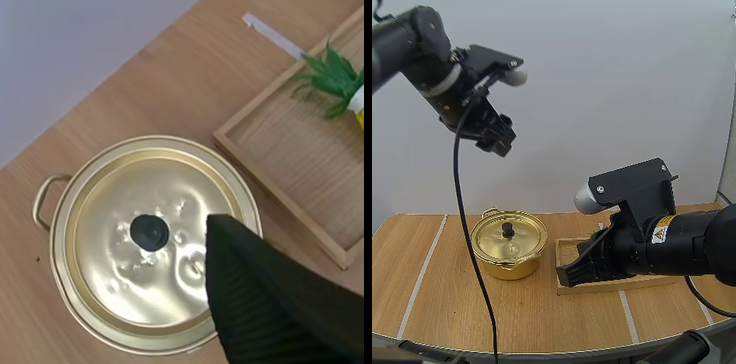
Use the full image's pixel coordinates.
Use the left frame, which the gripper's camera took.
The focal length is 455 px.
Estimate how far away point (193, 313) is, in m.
0.332
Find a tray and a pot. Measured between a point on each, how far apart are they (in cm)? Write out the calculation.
Tray: pixel (291, 150), depth ≈ 42.4 cm
Pot: pixel (145, 244), depth ≈ 33.4 cm
Difference in the image plane ≈ 15.5 cm
Depth difference = 42.4 − 33.4 = 9.0 cm
Total distance = √(difference in the image plane² + depth difference²) = √(15.5² + 9.0²) = 17.9 cm
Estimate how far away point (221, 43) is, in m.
0.506
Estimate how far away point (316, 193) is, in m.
0.401
